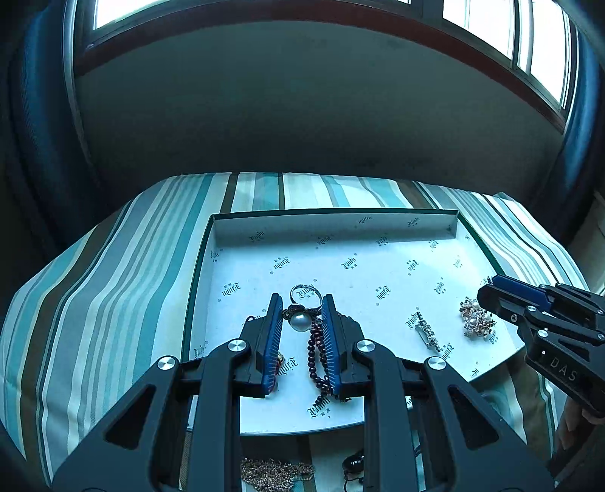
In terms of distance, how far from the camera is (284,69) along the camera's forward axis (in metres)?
0.440

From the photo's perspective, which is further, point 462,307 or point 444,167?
point 444,167

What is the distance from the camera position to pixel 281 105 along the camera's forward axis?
0.508 m

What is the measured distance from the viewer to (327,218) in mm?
262

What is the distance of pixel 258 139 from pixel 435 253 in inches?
20.05

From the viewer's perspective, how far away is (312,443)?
0.402ft

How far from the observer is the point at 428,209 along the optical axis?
0.895ft

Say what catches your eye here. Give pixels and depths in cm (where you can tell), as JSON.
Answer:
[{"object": "black cord pendant", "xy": [354, 464]}, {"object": "rhinestone clip", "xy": [426, 333], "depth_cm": 18.0}, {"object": "shallow green box", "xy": [200, 266], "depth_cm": 19.8}, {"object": "gold chain", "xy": [276, 473]}, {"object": "pearl brooch", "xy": [477, 322], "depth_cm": 17.7}, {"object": "dark bead bracelet", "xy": [317, 356]}]

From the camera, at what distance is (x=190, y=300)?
0.166 m

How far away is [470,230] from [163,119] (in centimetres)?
71.9

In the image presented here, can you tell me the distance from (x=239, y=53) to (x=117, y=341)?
596 mm

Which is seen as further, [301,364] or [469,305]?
[469,305]

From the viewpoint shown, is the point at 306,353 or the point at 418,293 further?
the point at 418,293

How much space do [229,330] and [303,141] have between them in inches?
21.13

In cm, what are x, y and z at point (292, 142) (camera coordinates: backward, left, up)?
(-58.3, 2.8, 27.4)

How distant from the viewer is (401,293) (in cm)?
22.0

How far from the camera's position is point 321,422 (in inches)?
5.26

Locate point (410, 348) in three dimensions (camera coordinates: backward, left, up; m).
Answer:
(-0.178, -0.097, -0.093)
